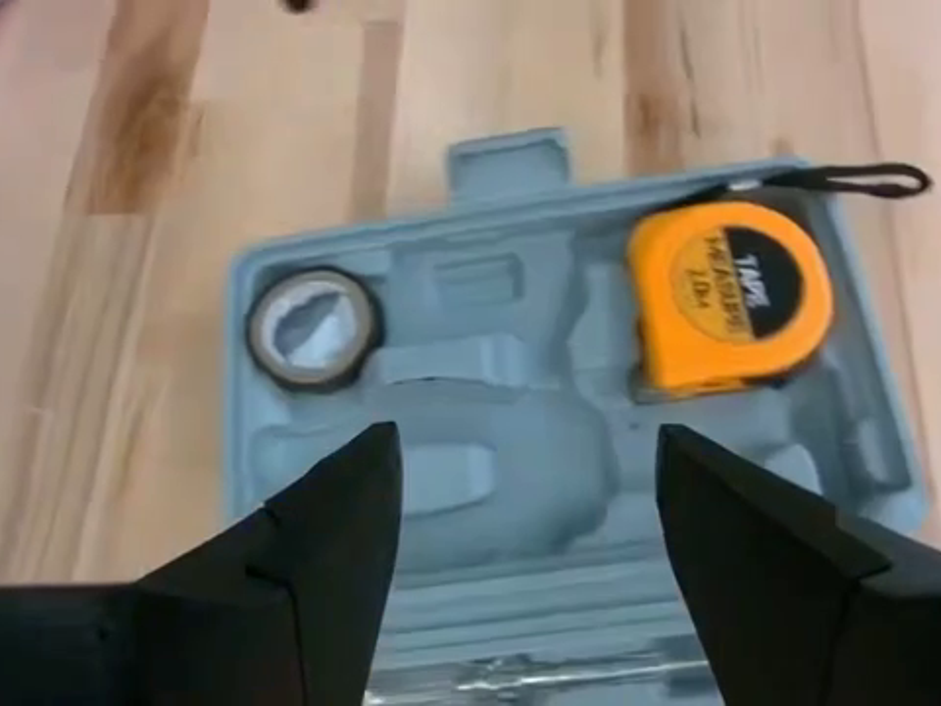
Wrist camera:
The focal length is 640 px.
> If this photo were printed across a two-page spread, which page would the yellow tape measure be on, right or left?
right
> Which side of the yellow tape measure would you tap to send it away from the middle of the picture, left or right?
left
